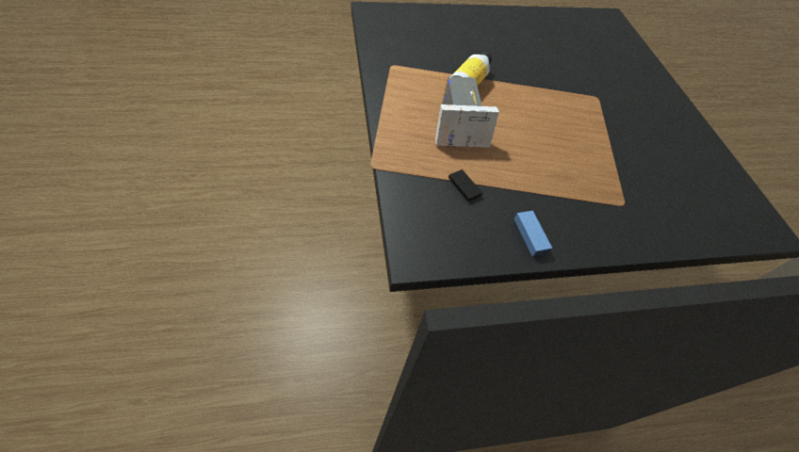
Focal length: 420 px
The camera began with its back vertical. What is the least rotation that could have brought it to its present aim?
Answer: 55°
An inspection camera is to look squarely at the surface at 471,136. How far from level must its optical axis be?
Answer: 14°
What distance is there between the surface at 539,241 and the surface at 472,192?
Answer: 14.9 cm
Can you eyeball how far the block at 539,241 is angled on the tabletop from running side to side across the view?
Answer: 76°
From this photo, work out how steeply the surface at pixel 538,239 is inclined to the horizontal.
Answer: 0°
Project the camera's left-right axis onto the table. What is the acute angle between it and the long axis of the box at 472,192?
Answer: 59°
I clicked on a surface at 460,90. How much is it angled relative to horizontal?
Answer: 0°
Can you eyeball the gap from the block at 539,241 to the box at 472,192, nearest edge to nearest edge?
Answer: 7.4 cm
